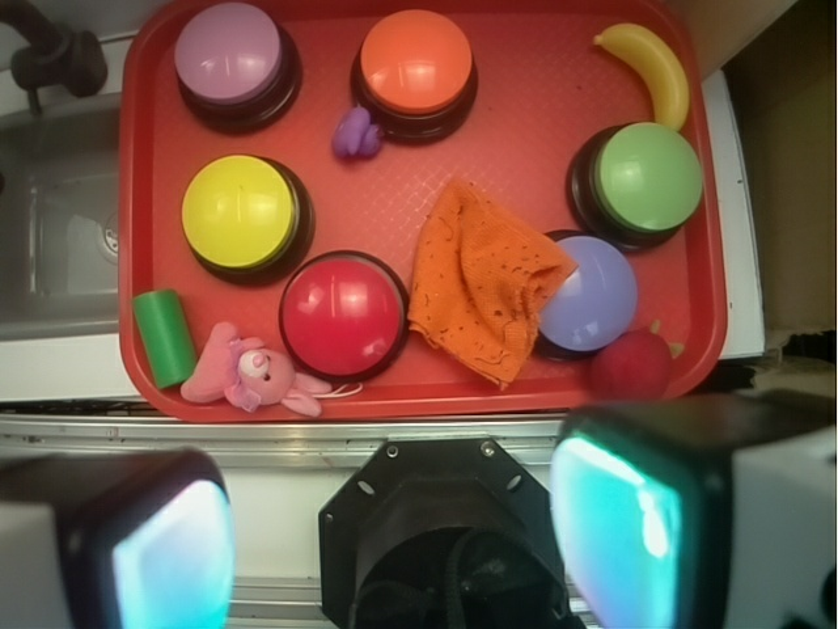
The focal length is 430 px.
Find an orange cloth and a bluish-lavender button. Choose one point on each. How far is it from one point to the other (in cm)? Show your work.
Orange cloth: at (483, 282), depth ≈ 26.1 cm
Bluish-lavender button: at (595, 290), depth ≈ 25.8 cm
Gap in the image plane ≈ 6.8 cm
Depth gap = 26.1 − 25.8 = 0.3 cm
Total distance = √(gap in the image plane² + depth gap²) = √(6.8² + 0.3²) = 6.8 cm
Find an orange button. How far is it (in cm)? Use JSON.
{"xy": [415, 60], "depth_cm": 26.3}
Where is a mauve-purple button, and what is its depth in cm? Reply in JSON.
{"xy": [231, 51], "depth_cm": 26.7}
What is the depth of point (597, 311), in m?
0.26
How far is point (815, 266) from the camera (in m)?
0.26
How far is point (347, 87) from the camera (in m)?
0.30
